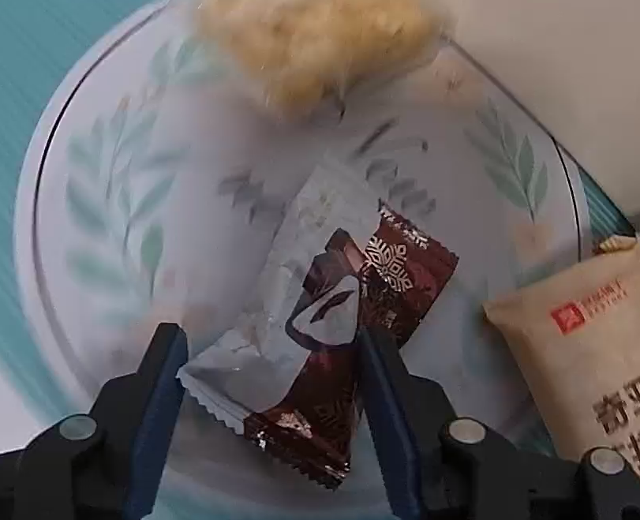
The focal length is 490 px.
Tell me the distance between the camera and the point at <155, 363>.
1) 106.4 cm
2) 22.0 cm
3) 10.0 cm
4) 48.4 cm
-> 3
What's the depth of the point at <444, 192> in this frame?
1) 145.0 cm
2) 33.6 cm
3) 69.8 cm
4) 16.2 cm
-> 4
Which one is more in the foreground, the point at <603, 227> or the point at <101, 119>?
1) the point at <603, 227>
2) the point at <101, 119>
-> 2
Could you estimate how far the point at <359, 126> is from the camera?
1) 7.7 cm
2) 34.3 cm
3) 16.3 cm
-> 3
